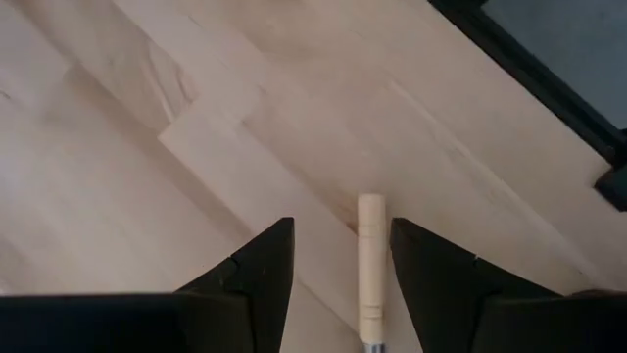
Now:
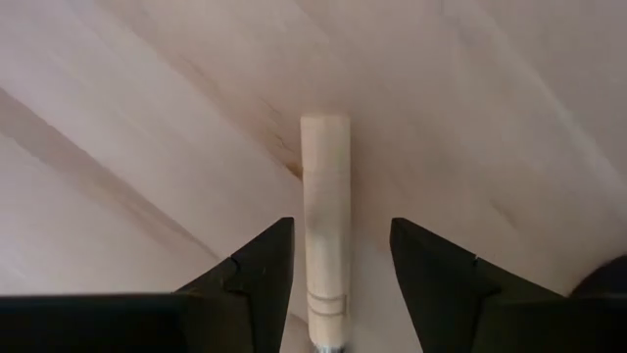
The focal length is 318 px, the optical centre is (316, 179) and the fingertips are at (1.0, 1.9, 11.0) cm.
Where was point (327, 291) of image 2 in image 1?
[371, 300]
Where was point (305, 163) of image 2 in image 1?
[360, 222]
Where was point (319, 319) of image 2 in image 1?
[367, 322]
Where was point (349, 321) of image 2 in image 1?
[385, 325]
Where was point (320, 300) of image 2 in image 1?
[367, 307]
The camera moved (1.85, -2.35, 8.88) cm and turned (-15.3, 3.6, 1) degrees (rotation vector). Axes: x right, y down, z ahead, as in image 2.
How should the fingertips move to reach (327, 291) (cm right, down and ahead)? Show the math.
Match in image 1: (371, 300)
Lens distortion: small
With the camera's turn undone = (371, 300) rotated by (15.3, -3.6, -1) degrees = (349, 208)
Disparity in y = 208 − 291 = -83 px
Pixels from centre = 208 − 179 = 29 px
Depth = (focal length × move down − pixels from centre × move ahead) / disparity = (318 × (-2.35) − 29 × 8.88) / (-83) = (-747.3 − 257.52) / (-83) = -1004.82 / (-83) = 12.1 cm
Right of the camera = (x − centre x) × depth / focal length = (327 − 316) × 12.1 / 318 = 0.4 cm
Down from the camera = (y − centre y) × depth / focal length = (291 − 179) × 12.1 / 318 = 4.3 cm
From the fingertips = (right, down, depth) − fingertips = (0.4, 4.3, 12.1) − (1.0, 1.9, 11.0) = (-0.6, 2.4, 1.1) cm
Between the fingers? no
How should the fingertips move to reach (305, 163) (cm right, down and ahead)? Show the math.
Match in image 1: (360, 222)
Lens distortion: small
With the camera's turn undone = (360, 222) rotated by (15.3, -3.6, -1) degrees = (340, 136)
Disparity in x = 340 − 305 = 35 px
Pixels from centre = 340 − 316 = 24 px
Depth = (focal length × move right − pixels from centre × move ahead) / disparity = (318 × 1.85 − 24 × 8.88) / 35 = (588.3 − 213.12) / 35 = 375.18 / 35 = 10.7 cm
Right of the camera = (x − centre x) × depth / focal length = (305 − 316) × 10.7 / 318 = -0.4 cm
Down from the camera = (y − centre y) × depth / focal length = (163 − 179) × 10.7 / 318 = -0.5 cm
From the fingertips = (right, down, depth) − fingertips = (-0.4, -0.5, 10.7) − (1.0, 1.9, 11.0) = (-1.4, -2.4, -0.3) cm
Between the fingers? no
